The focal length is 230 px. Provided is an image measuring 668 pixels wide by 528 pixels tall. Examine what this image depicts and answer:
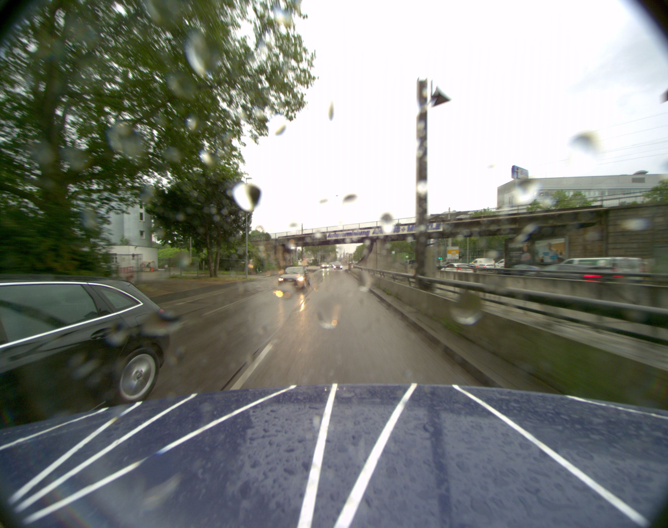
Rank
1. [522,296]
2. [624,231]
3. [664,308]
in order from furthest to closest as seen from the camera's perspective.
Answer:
[624,231], [522,296], [664,308]

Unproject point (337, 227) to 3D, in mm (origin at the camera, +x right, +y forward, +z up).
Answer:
(317, 37584, 6281)

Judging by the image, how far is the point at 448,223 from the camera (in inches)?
1101

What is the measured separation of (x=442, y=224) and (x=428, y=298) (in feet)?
82.9

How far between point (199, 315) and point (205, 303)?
267cm

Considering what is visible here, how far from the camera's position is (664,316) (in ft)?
23.6

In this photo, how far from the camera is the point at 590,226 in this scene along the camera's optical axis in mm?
22776

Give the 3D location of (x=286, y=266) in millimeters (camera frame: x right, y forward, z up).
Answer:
(-9920, 47848, -59)

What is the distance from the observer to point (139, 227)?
37.7 m

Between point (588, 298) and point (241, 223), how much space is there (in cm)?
2559

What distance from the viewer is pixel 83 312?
2.30 meters

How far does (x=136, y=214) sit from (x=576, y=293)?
5105 cm

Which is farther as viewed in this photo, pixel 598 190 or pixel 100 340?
pixel 598 190

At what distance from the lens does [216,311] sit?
8.77 m

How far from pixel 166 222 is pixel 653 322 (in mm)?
25481

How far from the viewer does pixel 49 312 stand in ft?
6.59

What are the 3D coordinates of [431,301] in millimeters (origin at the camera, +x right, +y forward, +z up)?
(2280, 5591, -829)

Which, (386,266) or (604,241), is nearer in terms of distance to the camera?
(604,241)

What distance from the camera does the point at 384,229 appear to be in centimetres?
3255

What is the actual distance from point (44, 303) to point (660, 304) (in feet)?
45.0

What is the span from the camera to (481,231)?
98.6 ft

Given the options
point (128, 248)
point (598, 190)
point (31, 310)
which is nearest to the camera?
point (31, 310)
